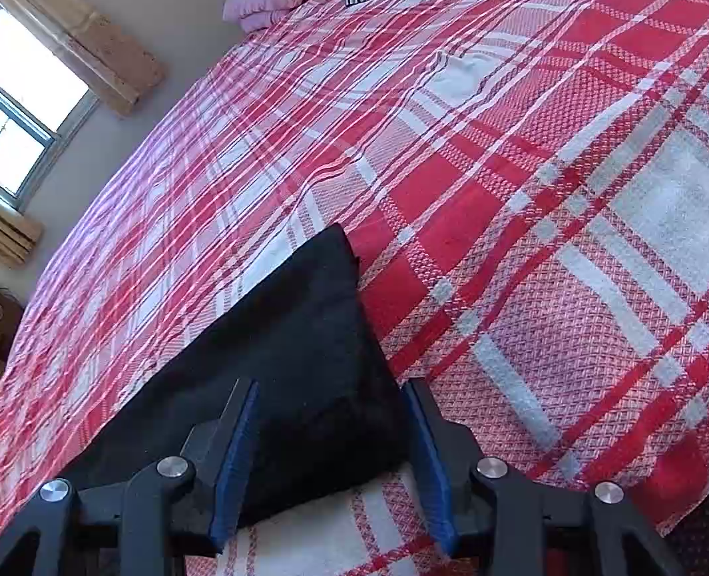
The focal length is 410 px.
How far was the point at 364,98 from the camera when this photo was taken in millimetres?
323

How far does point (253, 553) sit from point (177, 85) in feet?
7.79

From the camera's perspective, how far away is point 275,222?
271 millimetres

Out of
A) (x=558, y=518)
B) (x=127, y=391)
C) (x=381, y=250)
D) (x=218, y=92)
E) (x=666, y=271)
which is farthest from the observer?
(x=218, y=92)

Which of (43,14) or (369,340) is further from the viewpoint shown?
(43,14)

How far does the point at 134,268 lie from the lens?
51.4cm

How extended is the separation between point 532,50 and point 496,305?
0.515 feet

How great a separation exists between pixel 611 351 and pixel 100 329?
573mm

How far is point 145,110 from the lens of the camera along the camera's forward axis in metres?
1.94

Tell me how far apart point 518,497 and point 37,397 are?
2.590 feet

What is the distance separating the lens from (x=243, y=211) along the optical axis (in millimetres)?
368

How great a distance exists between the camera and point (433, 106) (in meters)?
0.22

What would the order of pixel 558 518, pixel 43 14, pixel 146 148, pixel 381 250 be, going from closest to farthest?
1. pixel 558 518
2. pixel 381 250
3. pixel 146 148
4. pixel 43 14

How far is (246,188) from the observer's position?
0.40m

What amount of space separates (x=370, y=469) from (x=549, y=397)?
0.05 metres

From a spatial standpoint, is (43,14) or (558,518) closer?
(558,518)

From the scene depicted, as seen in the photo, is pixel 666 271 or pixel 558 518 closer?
pixel 558 518

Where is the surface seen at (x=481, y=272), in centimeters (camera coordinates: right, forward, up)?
(4.0, 12.4, 0.5)

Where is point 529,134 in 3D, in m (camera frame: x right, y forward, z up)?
(0.068, 0.139, 0.058)

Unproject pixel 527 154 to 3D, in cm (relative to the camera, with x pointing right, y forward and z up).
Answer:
(6.3, 13.3, 4.8)

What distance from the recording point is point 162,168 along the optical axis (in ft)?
2.46

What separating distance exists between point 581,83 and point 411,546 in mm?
172

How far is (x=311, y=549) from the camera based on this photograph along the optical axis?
0.348 feet
